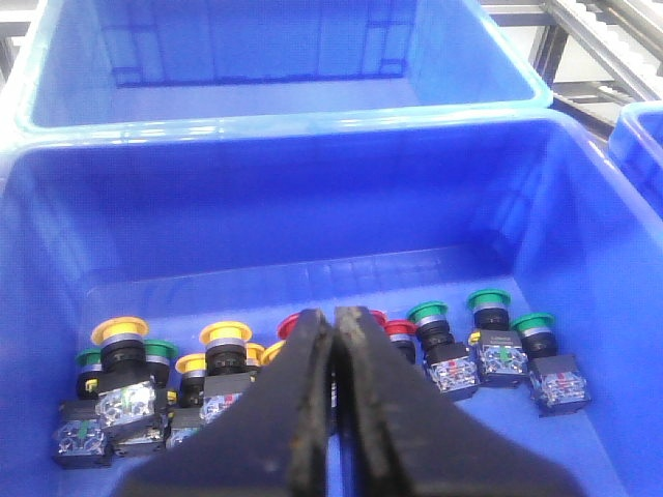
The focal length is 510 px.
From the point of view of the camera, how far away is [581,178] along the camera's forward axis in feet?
1.27

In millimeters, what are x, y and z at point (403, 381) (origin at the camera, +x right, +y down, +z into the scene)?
(11, 24, 77)

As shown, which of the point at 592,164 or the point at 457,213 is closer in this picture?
the point at 592,164

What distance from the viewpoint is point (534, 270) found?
0.46 m

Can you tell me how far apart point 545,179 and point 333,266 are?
0.664 ft

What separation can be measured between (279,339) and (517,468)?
0.39 metres

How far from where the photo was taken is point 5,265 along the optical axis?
30.4 cm

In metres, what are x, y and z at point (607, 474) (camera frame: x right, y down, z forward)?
(0.201, 0.182, 0.374)

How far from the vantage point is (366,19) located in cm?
65.6

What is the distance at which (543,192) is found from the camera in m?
0.43

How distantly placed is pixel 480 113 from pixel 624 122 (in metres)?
0.12

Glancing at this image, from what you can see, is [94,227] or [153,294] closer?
[94,227]

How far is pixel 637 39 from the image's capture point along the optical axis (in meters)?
0.94

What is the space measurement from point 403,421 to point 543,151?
40.4 centimetres

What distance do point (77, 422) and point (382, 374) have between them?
0.34 metres

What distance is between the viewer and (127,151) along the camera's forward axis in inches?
13.85

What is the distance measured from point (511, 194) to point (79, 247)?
0.37 m

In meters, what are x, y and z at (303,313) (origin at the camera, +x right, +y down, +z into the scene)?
(-0.006, 0.019, 0.110)

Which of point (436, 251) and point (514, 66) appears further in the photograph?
point (436, 251)

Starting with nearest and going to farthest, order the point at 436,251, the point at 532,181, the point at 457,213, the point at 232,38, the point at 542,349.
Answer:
the point at 542,349
the point at 532,181
the point at 457,213
the point at 436,251
the point at 232,38

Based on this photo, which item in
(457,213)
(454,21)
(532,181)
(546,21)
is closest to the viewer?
(532,181)

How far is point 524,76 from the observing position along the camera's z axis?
17.83 inches

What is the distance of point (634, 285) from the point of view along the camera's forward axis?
0.35 meters
